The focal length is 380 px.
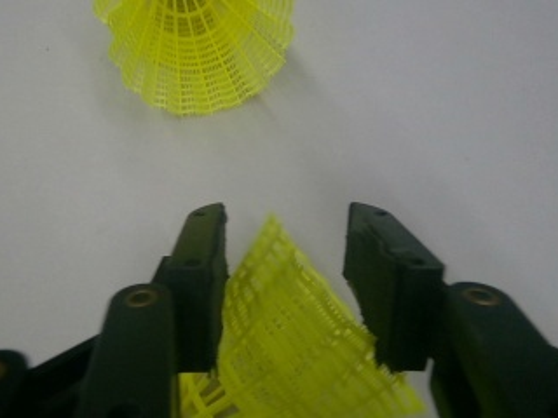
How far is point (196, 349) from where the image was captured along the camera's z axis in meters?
0.07

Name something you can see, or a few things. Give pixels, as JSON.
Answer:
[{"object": "yellow mesh plastic shuttlecock", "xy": [295, 340]}]

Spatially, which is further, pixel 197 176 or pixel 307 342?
pixel 197 176

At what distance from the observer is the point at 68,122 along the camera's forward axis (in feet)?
0.50

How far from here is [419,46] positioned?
0.598 ft

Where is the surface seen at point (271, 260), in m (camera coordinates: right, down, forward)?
(-0.003, 0.017, 0.129)

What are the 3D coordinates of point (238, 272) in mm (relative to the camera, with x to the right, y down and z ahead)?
(-13, 20, 121)

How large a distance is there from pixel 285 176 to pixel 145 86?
65 millimetres

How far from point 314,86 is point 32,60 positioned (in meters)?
0.13

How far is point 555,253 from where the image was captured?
0.15 m

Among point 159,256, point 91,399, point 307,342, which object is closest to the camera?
point 91,399

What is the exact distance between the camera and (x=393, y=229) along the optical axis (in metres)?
0.09

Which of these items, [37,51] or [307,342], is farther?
[37,51]

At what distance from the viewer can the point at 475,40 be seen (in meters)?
0.19

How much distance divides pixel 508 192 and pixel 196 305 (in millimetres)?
141

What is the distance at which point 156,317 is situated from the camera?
0.06m

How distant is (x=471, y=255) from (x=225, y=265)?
10.1 centimetres

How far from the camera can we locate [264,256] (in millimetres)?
128
